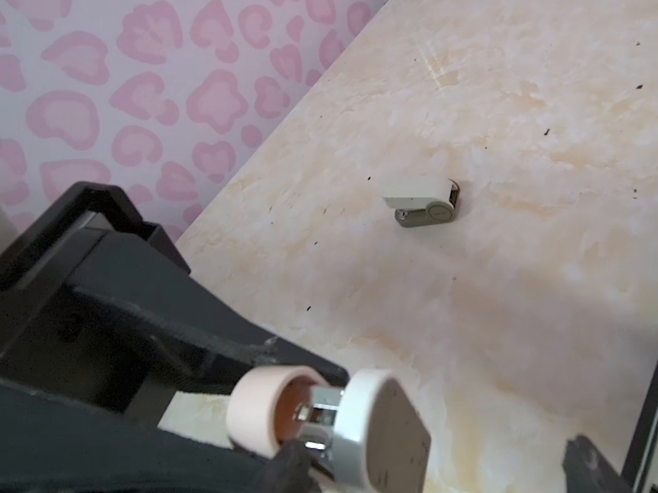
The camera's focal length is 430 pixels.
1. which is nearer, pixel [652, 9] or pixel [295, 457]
pixel [295, 457]
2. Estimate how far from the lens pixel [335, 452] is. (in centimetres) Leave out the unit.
10.5
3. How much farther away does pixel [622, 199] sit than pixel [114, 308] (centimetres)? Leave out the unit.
12.5
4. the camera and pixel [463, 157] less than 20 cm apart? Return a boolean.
false
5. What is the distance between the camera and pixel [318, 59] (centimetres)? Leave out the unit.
76.6
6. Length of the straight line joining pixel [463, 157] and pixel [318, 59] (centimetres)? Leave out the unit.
46.7
